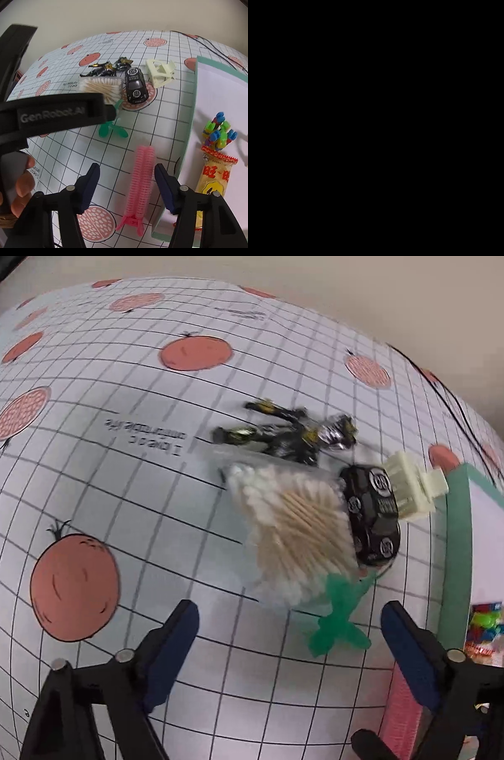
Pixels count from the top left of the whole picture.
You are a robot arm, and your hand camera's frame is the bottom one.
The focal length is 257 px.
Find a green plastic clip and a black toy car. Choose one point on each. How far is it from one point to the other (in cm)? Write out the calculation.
Green plastic clip: at (339, 618), depth ≈ 13.2 cm
Black toy car: at (372, 513), depth ≈ 15.3 cm
Difference across the image ≈ 6.3 cm
Depth difference = 15.3 - 13.2 = 2.1 cm
Distance = √(difference across the image² + depth difference²) = √(6.3² + 2.1²) = 6.6 cm
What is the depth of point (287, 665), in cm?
13.4
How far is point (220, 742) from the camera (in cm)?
10.7
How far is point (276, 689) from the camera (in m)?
0.128
